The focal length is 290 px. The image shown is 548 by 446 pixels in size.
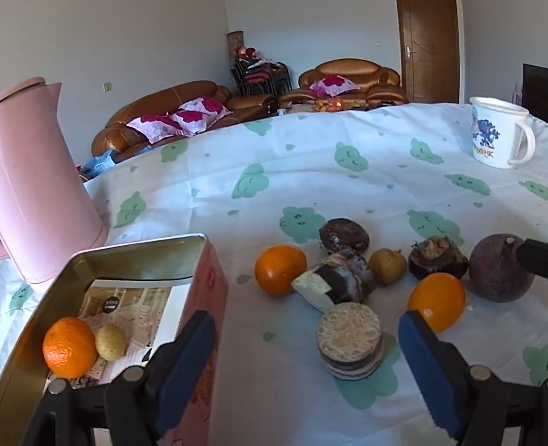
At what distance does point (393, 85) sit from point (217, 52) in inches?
101.11

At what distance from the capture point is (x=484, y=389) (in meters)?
0.052

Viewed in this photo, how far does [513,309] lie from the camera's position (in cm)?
14.5

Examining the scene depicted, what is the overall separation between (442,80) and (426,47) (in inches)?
21.34

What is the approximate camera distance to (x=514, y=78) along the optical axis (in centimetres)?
182.9

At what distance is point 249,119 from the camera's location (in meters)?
2.898

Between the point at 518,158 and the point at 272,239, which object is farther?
the point at 518,158

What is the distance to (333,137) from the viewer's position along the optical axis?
411 mm

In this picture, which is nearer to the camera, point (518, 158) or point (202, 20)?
point (518, 158)

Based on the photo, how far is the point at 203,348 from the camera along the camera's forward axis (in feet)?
0.311

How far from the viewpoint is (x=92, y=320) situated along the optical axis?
21.0cm

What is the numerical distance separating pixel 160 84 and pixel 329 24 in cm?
248.1

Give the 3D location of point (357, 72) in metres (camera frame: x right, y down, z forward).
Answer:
(1.028, -1.967, 3.282)

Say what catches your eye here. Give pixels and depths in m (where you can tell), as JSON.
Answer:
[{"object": "round layered cake", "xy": [351, 347], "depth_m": 0.127}, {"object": "table", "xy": [361, 180], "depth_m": 0.335}, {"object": "pink kettle", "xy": [25, 184]}, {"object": "small yellow-brown fruit", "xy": [110, 342], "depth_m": 0.164}, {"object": "orange", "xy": [68, 347], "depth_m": 0.148}, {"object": "pink tin", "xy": [200, 293], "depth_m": 0.168}]

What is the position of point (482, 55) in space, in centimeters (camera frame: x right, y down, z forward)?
(246.6, -213.4, 241.9)

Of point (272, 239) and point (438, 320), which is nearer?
point (438, 320)

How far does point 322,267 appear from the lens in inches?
6.83

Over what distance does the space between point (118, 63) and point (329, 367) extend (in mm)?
3222
